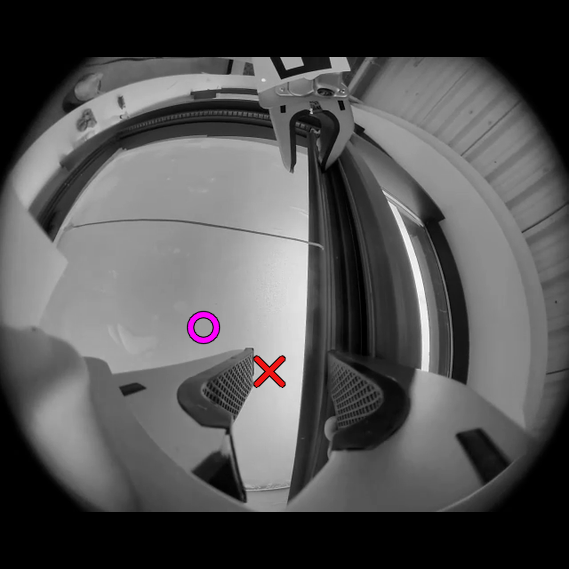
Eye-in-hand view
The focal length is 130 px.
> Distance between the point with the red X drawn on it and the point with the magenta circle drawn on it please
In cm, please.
9.4 cm
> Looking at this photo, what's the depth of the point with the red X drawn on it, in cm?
14.5 cm
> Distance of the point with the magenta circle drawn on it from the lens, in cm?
13.8 cm
